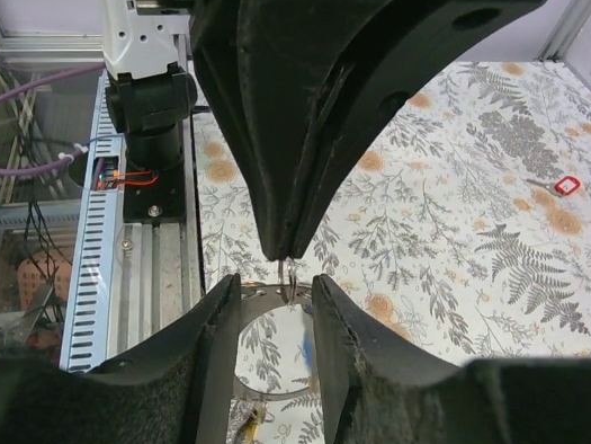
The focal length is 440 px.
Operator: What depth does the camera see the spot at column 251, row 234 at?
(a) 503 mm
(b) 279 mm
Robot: (a) 503 mm
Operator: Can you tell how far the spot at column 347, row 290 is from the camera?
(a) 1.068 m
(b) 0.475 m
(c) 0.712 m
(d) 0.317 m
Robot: (b) 0.475 m
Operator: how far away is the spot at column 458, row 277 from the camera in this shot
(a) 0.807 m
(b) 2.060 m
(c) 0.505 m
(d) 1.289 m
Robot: (c) 0.505 m
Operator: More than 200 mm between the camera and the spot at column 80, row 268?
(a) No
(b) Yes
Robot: (b) Yes
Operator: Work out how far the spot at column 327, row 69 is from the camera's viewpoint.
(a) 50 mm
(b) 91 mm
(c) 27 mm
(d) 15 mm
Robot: (b) 91 mm
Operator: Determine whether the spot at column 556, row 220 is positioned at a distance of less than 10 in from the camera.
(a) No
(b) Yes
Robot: (a) No
